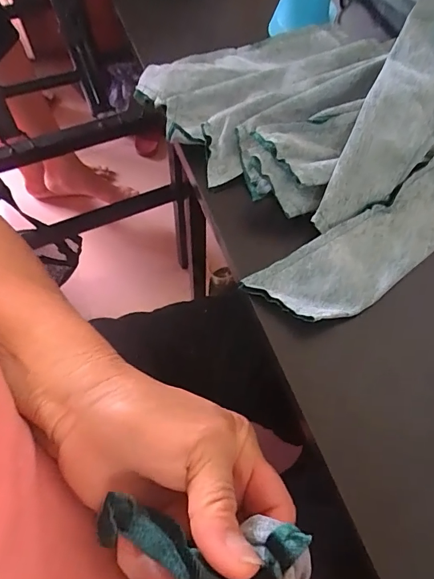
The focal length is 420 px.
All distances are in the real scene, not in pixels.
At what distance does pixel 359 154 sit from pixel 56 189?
38.75 inches

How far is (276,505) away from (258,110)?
25.2cm

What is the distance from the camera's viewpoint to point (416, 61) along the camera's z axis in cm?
29.1

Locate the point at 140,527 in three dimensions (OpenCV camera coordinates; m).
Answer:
(-0.032, 0.101, 0.174)

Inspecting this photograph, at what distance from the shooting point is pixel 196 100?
1.039 ft

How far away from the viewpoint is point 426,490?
0.239 m

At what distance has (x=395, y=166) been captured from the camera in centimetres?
27.5

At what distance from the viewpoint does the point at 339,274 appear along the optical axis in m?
0.251

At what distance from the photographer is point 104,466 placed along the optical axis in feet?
0.633

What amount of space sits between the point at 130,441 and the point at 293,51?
0.326 m

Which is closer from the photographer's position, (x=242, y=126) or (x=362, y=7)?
(x=242, y=126)

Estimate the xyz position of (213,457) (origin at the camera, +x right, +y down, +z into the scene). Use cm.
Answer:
(-0.2, 7.6, 18.7)

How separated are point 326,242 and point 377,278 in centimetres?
3.9

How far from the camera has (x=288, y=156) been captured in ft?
0.873

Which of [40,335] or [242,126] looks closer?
[40,335]

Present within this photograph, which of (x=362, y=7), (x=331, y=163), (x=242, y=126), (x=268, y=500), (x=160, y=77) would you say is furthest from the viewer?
(x=362, y=7)

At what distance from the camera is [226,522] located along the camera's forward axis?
171mm

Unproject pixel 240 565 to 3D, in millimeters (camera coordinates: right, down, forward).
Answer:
(9, 106, 156)

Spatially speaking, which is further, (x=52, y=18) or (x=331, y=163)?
(x=52, y=18)

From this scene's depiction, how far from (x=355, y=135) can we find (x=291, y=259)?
9.2cm

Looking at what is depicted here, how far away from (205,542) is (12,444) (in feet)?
0.308

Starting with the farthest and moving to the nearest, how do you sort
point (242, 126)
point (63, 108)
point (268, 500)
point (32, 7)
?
point (63, 108) > point (32, 7) > point (242, 126) > point (268, 500)

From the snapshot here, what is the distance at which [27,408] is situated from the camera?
208 millimetres
